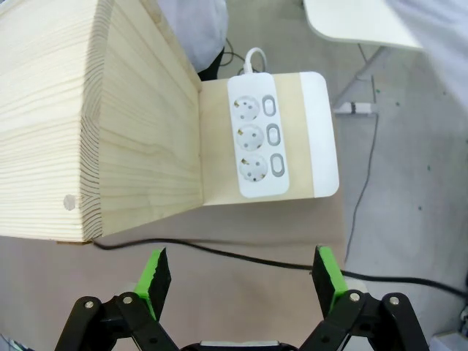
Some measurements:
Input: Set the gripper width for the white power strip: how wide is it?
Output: About 6.8 centimetres
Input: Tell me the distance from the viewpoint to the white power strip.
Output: About 35.8 centimetres
